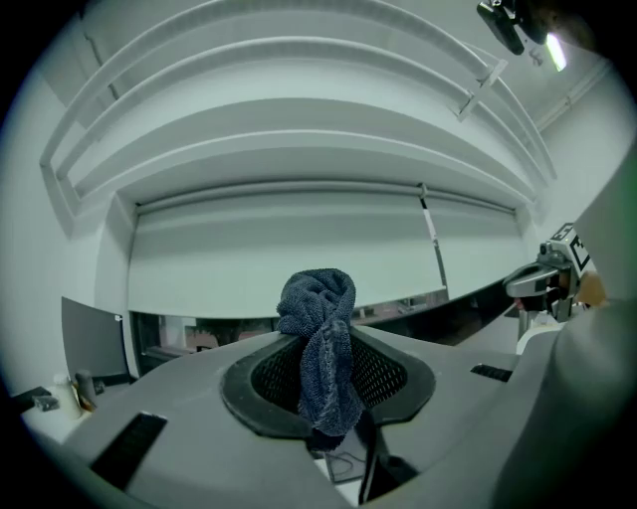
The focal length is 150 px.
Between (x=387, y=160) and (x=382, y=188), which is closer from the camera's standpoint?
(x=387, y=160)

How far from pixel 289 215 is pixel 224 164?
36.3cm

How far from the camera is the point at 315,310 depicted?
95 mm

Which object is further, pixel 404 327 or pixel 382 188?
pixel 382 188

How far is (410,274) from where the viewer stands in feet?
2.17

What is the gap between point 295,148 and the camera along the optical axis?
51.4 cm

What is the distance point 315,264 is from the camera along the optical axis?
615 millimetres

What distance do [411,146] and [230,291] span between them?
1.08m

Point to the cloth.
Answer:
(320, 343)

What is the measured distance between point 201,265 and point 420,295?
1017mm

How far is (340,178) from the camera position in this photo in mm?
711

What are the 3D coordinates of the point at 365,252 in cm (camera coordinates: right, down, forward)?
(19.0, -0.7, 65.9)

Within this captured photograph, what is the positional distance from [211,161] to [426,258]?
1.10 meters

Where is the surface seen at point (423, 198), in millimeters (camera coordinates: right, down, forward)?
(616, -341, 798)

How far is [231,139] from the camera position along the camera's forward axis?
48.4 cm

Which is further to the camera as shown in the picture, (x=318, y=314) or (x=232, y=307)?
(x=232, y=307)

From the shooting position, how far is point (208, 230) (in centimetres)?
59.0

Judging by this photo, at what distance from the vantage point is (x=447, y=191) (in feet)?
2.72
